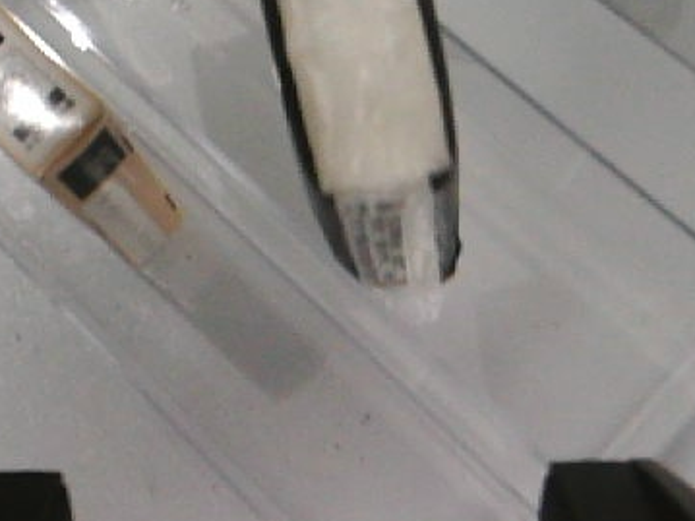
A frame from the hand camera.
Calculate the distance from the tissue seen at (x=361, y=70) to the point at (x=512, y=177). 6.4 in.
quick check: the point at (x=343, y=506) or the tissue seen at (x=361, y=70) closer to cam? The tissue seen at (x=361, y=70).
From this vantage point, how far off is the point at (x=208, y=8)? 12.8 in.
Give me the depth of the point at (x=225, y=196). 12.2 in.
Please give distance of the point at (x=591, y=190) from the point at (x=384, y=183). 6.8 in.
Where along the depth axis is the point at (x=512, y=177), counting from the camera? 12.1 in.
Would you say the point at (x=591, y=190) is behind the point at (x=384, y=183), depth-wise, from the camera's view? Yes.
